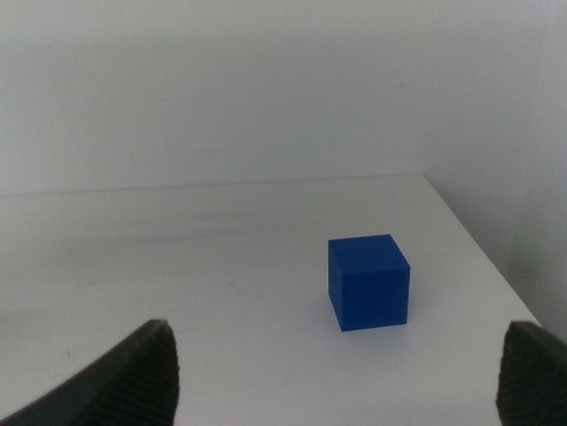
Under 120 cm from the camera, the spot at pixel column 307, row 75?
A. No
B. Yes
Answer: B
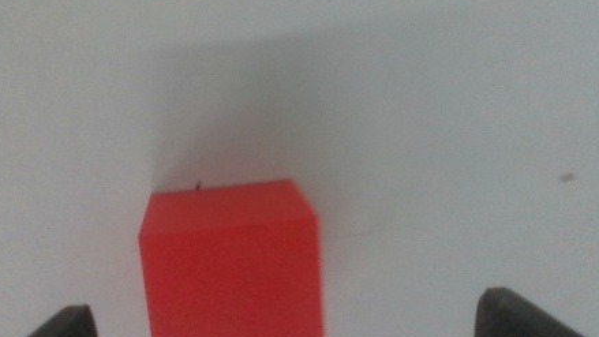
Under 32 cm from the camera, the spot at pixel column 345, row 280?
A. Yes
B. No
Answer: A
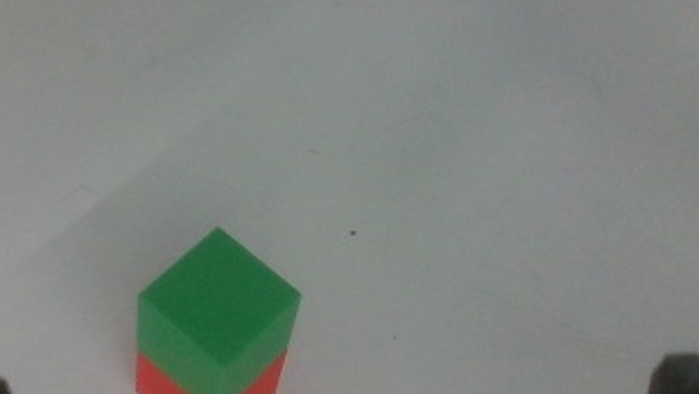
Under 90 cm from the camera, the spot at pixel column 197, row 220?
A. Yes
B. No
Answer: A
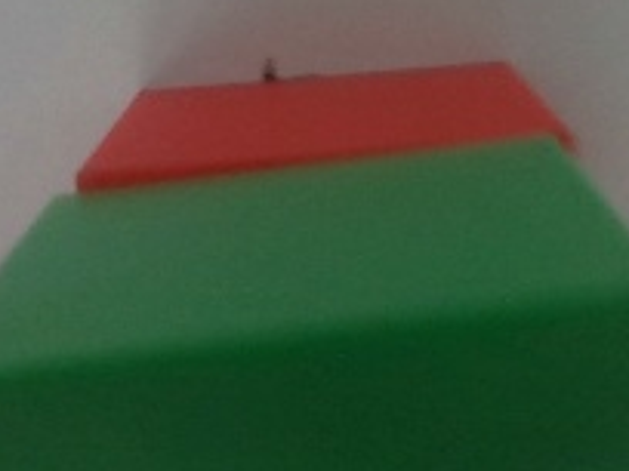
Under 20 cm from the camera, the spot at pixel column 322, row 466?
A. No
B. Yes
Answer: B
